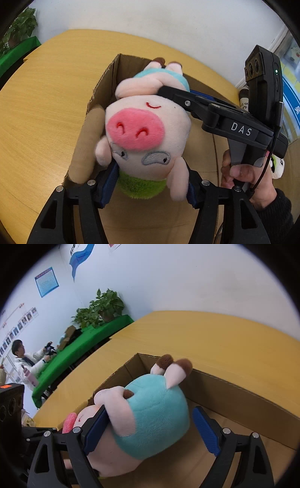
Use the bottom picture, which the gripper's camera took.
d(the spot at x=89, y=339, the cardboard box at pixel x=243, y=394)	102.6 cm
measured depth of the cardboard box at pixel x=243, y=394	10.2 cm
lens-to-spot at x=185, y=443 distance	14.4 cm
the spot at x=155, y=472 vs the spot at x=89, y=339 nearer camera	The spot at x=155, y=472
distance from camera to the spot at x=64, y=323	160.0 cm
lens-to-spot at x=137, y=315 distance	94.5 cm
